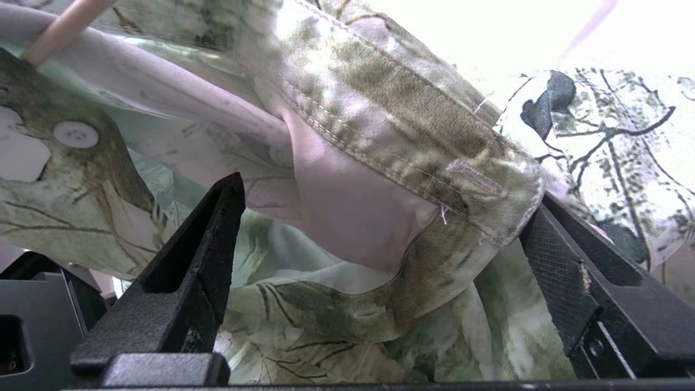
Give me the depth of the spot at pixel column 17, row 364.
1) 12.9 inches 2) 6.5 inches
=> 1)
Please report the distance between the lens and the spot at pixel column 579, row 20.
1) 7.4 inches 2) 3.9 inches
=> 1)
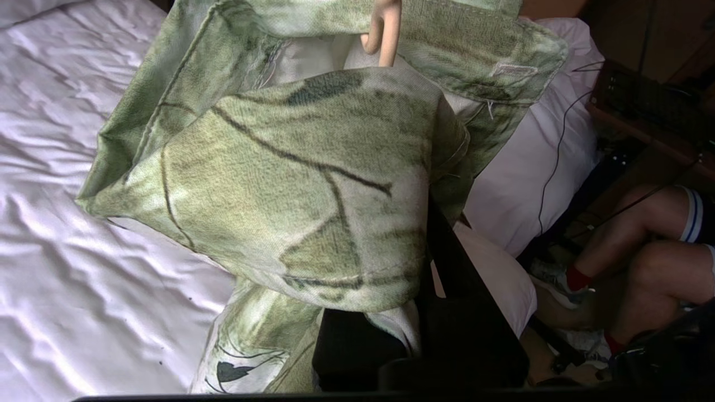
Give me the depth of the spot at pixel column 481, row 220.
1) 45.9 inches 2) 21.6 inches 3) 97.5 inches
=> 1)
Please report the distance between the lens and the spot at pixel column 595, row 350.
1) 120.9 inches 2) 74.9 inches 3) 46.4 inches 4) 28.7 inches
=> 3)
